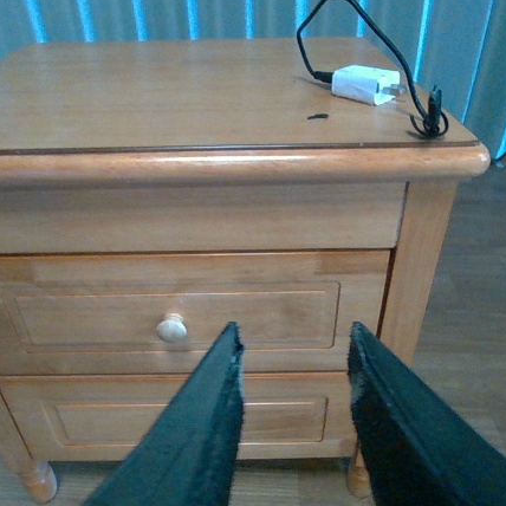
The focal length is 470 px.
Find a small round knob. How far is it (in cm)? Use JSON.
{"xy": [173, 328], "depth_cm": 40.2}
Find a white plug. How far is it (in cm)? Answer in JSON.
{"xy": [367, 84], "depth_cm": 39.9}
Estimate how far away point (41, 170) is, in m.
0.33
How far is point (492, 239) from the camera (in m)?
1.13
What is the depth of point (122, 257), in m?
0.38
